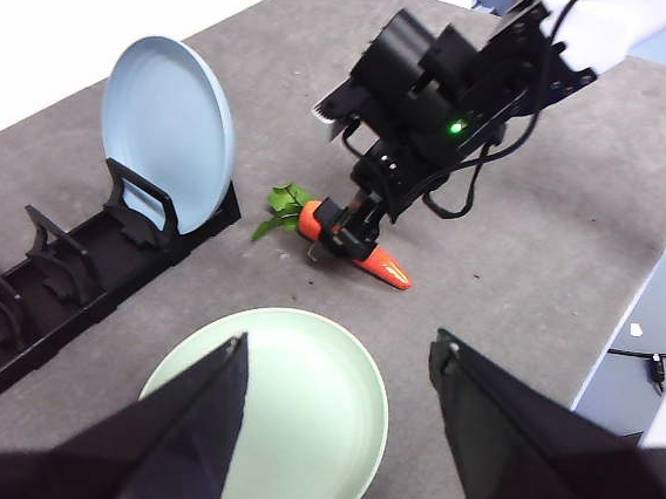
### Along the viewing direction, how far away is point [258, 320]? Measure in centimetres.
48.9 centimetres

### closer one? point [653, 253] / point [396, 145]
point [396, 145]

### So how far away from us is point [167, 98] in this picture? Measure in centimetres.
56.0 centimetres

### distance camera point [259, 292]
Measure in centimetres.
53.6 centimetres

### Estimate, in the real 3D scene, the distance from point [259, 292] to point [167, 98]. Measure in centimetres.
22.6 centimetres

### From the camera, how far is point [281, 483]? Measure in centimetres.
40.5 centimetres

